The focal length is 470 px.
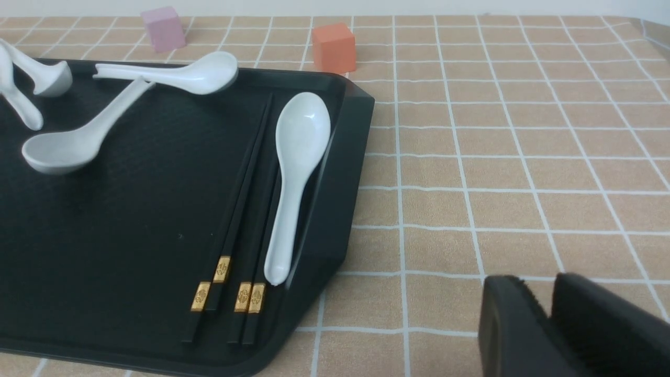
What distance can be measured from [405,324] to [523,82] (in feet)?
0.959

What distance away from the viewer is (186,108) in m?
0.426

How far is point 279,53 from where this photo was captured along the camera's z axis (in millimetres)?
506

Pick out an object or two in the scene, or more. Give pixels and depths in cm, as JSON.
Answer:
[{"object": "tray", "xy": [104, 235], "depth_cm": 31.9}]

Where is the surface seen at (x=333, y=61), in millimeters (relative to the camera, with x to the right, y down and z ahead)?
(-1, -130, 468)

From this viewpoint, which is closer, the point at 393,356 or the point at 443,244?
the point at 393,356

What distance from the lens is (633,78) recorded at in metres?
0.455

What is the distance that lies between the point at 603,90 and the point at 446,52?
0.154 meters

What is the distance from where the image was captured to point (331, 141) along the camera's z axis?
0.361 meters

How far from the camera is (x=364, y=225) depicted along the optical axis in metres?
0.324

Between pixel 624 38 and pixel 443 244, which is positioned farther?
pixel 624 38

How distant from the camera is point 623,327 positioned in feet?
0.308

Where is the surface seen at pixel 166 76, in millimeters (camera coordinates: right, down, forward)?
(-155, -107, 438)

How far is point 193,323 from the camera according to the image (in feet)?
0.862

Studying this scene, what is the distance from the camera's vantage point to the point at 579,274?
0.954ft

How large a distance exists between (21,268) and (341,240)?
203 millimetres

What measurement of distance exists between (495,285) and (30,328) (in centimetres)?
26.8

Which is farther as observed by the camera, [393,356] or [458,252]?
[458,252]
